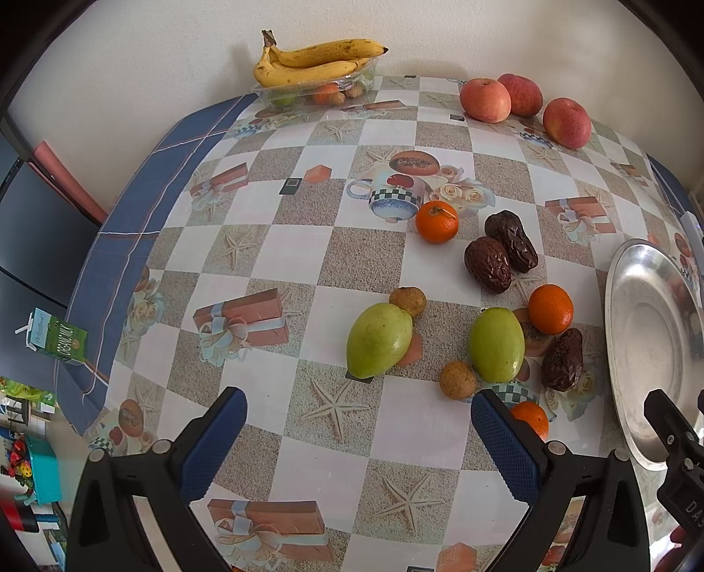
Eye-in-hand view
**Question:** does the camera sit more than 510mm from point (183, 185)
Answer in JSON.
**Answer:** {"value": false}

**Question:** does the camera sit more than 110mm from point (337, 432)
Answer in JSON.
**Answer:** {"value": true}

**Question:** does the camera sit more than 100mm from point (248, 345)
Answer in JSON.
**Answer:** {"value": true}

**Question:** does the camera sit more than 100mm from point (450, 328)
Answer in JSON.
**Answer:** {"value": true}

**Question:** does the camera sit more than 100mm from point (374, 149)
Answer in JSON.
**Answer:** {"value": true}

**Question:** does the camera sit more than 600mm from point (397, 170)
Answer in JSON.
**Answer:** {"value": false}

